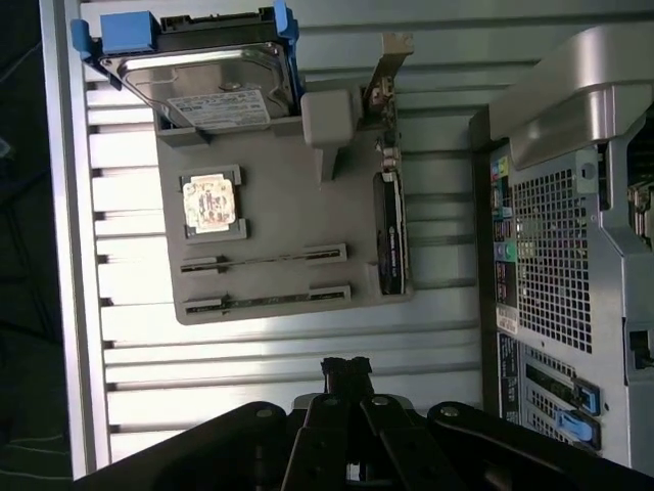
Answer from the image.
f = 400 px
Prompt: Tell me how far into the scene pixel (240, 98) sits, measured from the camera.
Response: Approximately 10.9in

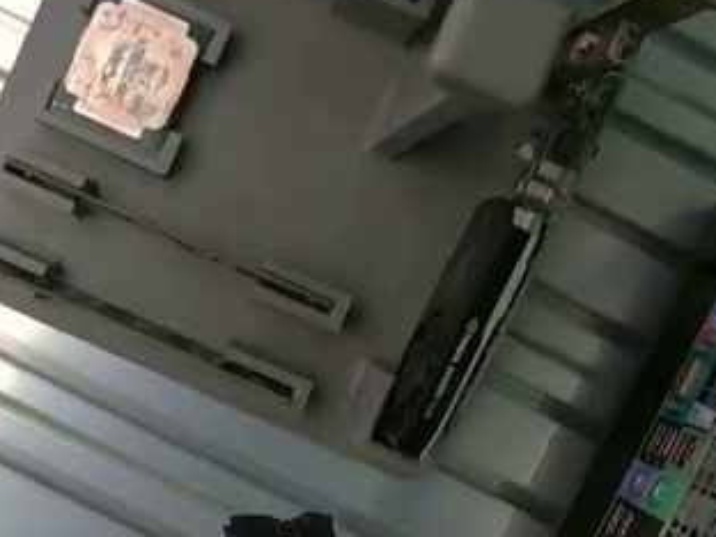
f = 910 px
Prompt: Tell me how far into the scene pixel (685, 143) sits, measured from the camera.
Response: Approximately 15.7in

